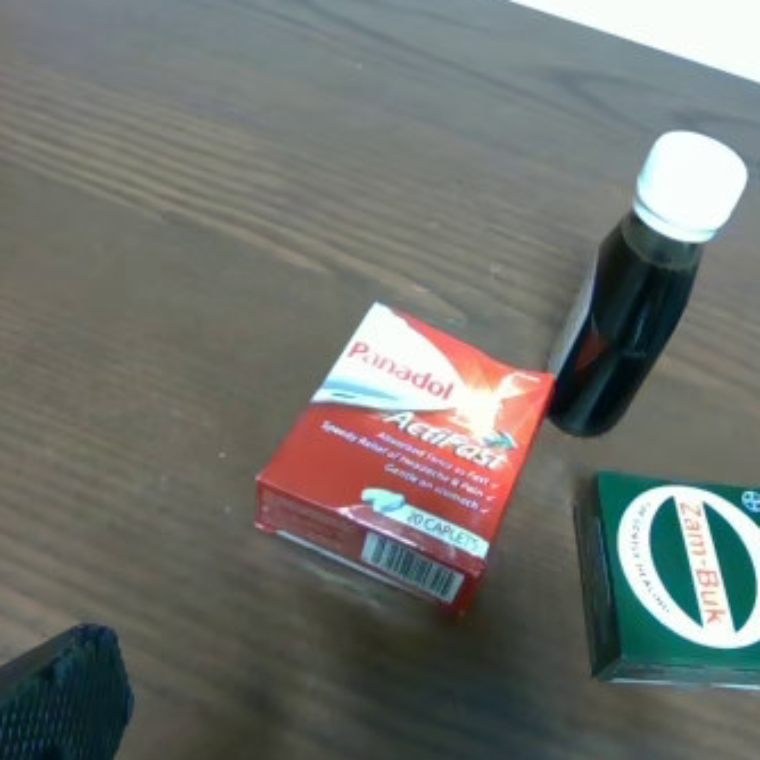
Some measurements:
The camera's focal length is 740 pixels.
In top-left-origin pixel coordinates, would checking whether the y of the dark bottle at pixel (631, 299) exceeds the y of the white cap at pixel (692, 174) return true? -> Yes
A crop window starts centred on the image; to bring it closer to the dark bottle at pixel (631, 299), should it slide right or left? -> Right
